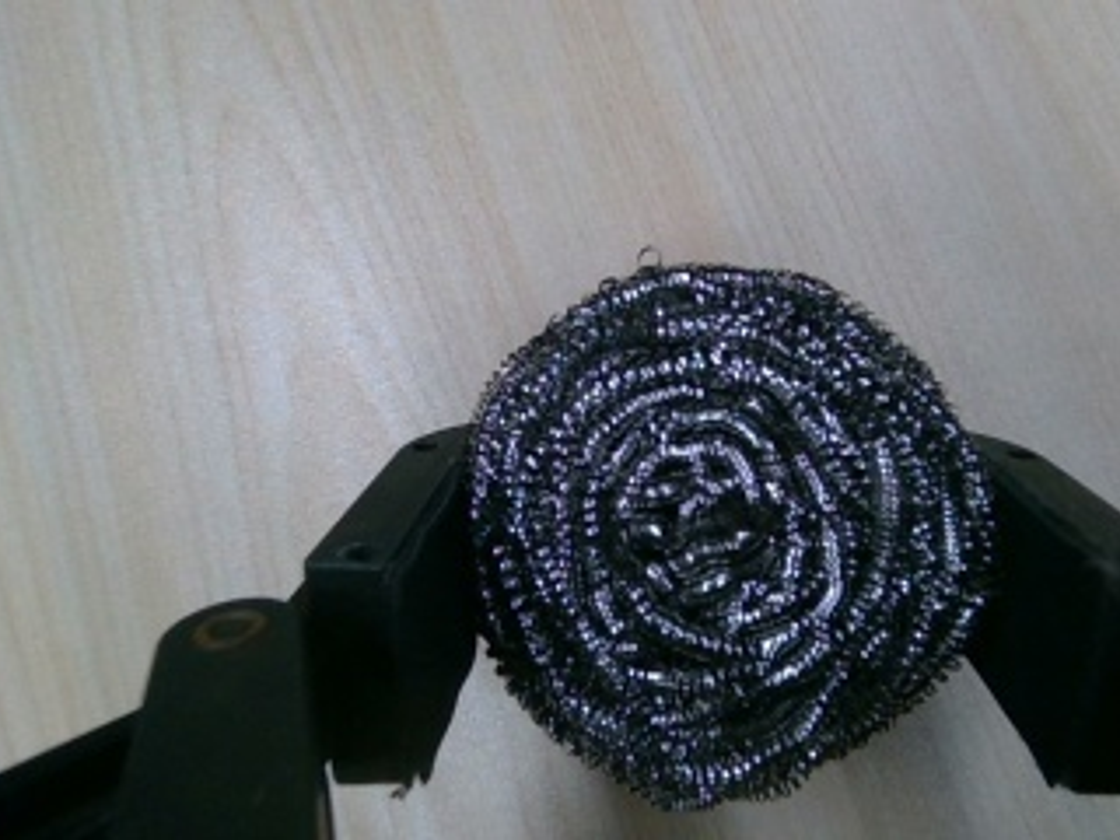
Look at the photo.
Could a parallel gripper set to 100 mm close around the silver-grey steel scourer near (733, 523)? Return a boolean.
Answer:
true
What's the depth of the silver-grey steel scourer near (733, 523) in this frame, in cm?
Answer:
Estimated at 7.5 cm.
